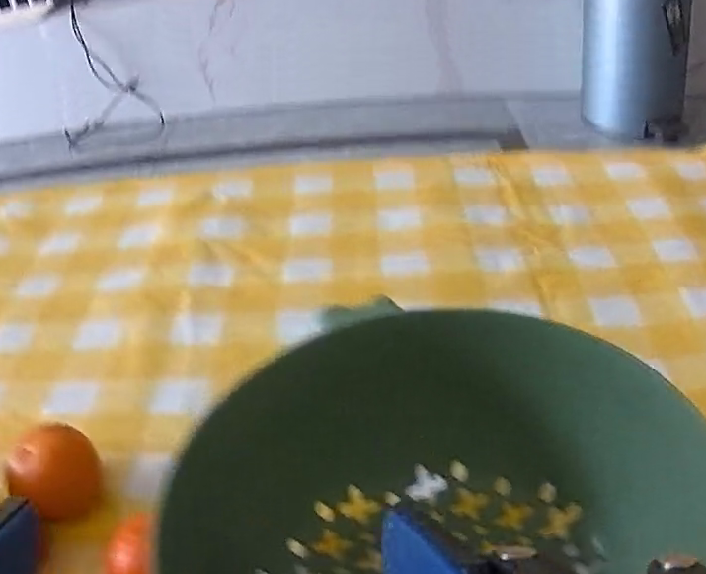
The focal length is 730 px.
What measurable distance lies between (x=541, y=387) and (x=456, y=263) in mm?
181

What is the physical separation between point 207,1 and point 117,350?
1.400 meters

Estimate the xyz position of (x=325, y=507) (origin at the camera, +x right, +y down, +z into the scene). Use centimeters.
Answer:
(-1.0, 9.5, 31.3)

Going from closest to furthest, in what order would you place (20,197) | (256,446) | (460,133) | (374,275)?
(256,446) < (374,275) < (20,197) < (460,133)

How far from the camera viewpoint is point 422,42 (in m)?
1.686

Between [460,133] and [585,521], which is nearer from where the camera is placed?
[585,521]

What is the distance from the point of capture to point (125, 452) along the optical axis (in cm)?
35.6

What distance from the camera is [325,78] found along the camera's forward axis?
1.732 meters

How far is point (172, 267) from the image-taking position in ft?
1.608

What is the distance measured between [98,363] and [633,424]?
29.7cm

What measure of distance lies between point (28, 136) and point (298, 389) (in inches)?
68.92

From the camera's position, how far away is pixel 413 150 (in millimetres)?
1546

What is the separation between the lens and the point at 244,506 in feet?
0.906

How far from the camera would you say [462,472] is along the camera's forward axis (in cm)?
32.5

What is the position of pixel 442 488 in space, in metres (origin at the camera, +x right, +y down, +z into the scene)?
(0.042, 0.089, 0.325)

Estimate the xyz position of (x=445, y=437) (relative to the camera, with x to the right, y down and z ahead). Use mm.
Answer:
(42, 65, 323)

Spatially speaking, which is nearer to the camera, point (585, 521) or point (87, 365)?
point (585, 521)

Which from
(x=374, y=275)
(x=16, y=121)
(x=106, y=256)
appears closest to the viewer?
(x=374, y=275)

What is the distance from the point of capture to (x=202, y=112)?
1769 mm

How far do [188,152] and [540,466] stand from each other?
142.8 centimetres

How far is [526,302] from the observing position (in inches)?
17.25

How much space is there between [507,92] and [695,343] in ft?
4.767

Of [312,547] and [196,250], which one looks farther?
[196,250]
